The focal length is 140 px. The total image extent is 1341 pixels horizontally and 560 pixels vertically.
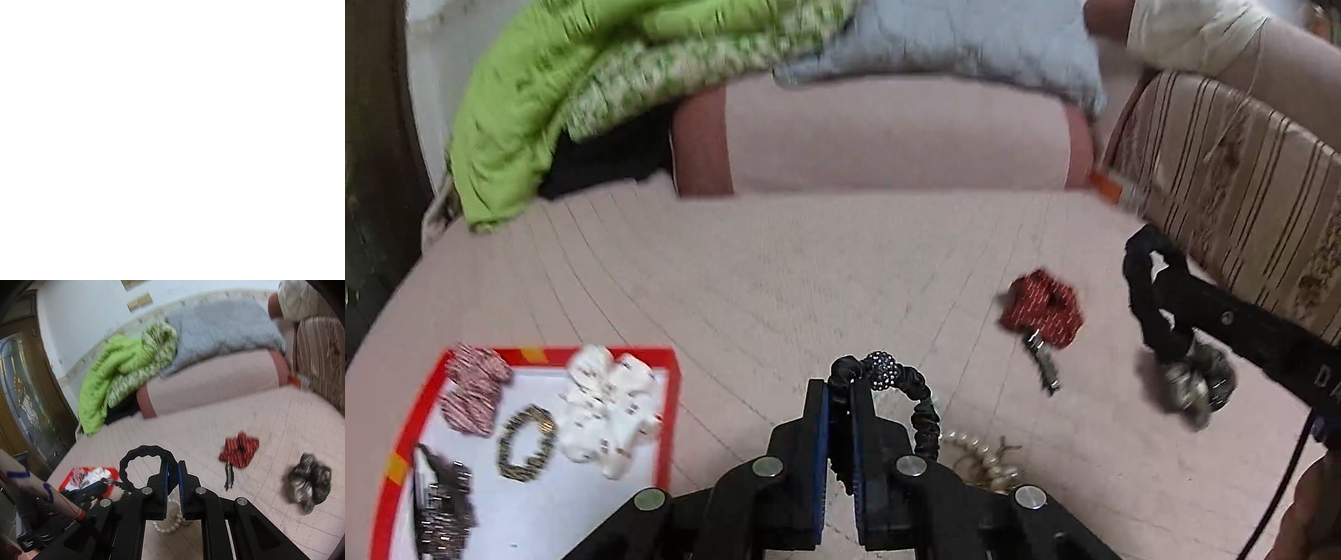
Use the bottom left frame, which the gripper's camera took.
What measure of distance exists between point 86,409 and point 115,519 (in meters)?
0.824

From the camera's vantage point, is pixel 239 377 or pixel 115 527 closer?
pixel 115 527

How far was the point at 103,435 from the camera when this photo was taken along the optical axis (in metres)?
0.669

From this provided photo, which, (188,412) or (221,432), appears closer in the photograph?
(221,432)

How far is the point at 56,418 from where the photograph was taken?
0.908 meters

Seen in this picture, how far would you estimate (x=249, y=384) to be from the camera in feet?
1.676

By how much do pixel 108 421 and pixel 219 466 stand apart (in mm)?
696

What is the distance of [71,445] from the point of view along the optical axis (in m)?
1.012

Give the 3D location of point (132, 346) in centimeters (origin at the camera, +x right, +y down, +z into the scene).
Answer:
(-22.7, -43.2, 67.5)

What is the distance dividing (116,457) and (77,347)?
1.091 metres

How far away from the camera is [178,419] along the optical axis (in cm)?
54.3

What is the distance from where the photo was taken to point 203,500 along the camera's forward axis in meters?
0.066

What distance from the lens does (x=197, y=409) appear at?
56.2 centimetres

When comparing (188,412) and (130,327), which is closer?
(188,412)

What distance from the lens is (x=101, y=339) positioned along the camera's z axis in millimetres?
793

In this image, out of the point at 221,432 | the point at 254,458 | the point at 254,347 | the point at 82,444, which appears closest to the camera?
the point at 254,458

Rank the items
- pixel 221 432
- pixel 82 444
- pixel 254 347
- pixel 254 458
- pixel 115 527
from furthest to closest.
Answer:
pixel 82 444 → pixel 254 347 → pixel 221 432 → pixel 254 458 → pixel 115 527

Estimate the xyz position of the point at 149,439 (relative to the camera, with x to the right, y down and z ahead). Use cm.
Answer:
(-8.5, 7.1, 48.4)

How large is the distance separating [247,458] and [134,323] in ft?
3.184

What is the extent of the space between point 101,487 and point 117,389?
63.8 centimetres

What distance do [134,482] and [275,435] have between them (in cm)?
39.1

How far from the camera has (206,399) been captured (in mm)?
586

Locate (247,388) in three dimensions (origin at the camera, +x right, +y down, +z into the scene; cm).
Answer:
(33.1, -14.7, 51.8)
